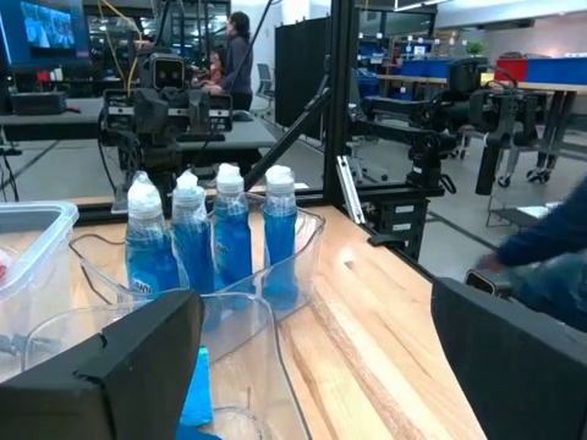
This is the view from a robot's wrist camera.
Compute the depth of point (340, 181) in camera coordinates. In centimeters, please. Digits only.
=> 81.0
Next: point (362, 278) or point (290, 368), which is closer to the camera?
=> point (290, 368)
How far into the scene is point (273, 385), counting from the camera (centimeters)? Digits only.
=> 36.4
Can you estimate how far point (273, 385) is from point (362, 278) (centimeters)? Digits only.
=> 23.5
quick check: point (100, 258) or point (182, 391) closer to cam?
=> point (182, 391)
What's the distance between point (182, 391) and point (290, 368) (centimeters)? Digits only.
=> 31.6
